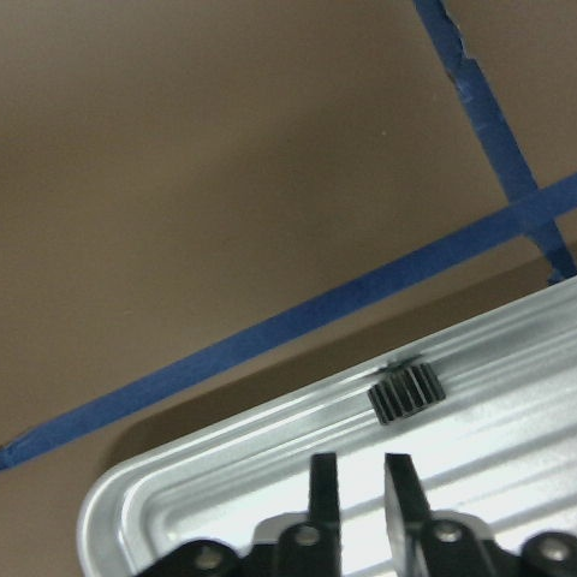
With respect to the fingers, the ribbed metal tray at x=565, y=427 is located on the right.
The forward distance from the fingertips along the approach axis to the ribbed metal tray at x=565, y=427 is 0.017 meters.
